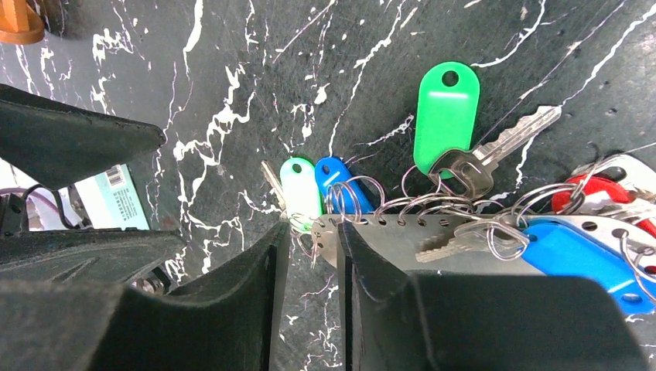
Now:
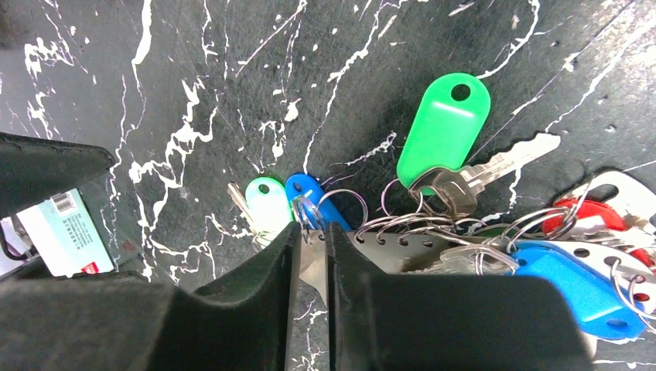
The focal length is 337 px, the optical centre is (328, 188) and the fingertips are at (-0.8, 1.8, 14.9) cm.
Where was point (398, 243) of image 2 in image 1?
[417, 223]
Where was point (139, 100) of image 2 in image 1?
[187, 84]
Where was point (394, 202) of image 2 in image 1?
[410, 180]
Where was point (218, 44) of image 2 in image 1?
[259, 33]
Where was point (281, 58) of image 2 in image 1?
[314, 46]
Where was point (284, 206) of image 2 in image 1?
[314, 185]
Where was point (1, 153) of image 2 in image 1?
[76, 125]
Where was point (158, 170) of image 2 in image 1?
[199, 149]
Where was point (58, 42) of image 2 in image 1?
[121, 33]
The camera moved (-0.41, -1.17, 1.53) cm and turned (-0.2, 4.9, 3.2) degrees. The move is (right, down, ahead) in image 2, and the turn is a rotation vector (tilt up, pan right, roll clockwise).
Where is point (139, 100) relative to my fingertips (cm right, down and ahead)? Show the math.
In image 1: (187, 84)
Lens distortion: small
With the camera's turn undone = (187, 84) rotated by (0.2, -4.9, -3.2) degrees = (146, 88)
Shift in y = 88 - 100 = -12 px
Pixels from centre = 88 - 188 = -100 px
Depth = (focal length * move down - pixels from centre * move ahead) / shift = (337 * (-1.17) - (-100) * 1.53) / (-12) = (-394.29 - (-153)) / (-12) = -241.29 / (-12) = 20.1 cm
Right of the camera = (x - centre x) * depth / focal length = (139 - 328) * 20.1 / 337 = -11.3 cm
Down from the camera = (y - centre y) * depth / focal length = (100 - 188) * 20.1 / 337 = -5.2 cm
Offset = (right, down, depth) - fingertips = (-11.3, -5.2, 20.1) - (-0.8, 1.8, 14.9) = (-10.5, -7.0, 5.2) cm
Would closing now pinch that exact spot? no
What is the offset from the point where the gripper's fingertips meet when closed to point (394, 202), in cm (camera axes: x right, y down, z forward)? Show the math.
In image 1: (410, 180)
Lens distortion: small
With the camera's turn undone = (410, 180) rotated by (0.2, -4.9, -3.2) degrees = (379, 175)
Shift in y = 175 - 202 = -27 px
Pixels from centre = 175 - 188 = -13 px
Depth = (focal length * move down - pixels from centre * move ahead) / shift = (337 * (-1.17) - (-13) * 1.53) / (-27) = (-394.29 - (-19.89)) / (-27) = -374.4 / (-27) = 13.9 cm
Right of the camera = (x - centre x) * depth / focal length = (394 - 328) * 13.9 / 337 = 2.7 cm
Down from the camera = (y - centre y) * depth / focal length = (202 - 188) * 13.9 / 337 = 0.6 cm
Offset = (right, down, depth) - fingertips = (2.7, 0.6, 13.9) - (-0.8, 1.8, 14.9) = (3.5, -1.2, -1.0) cm
Would closing now pinch that exact spot? maybe
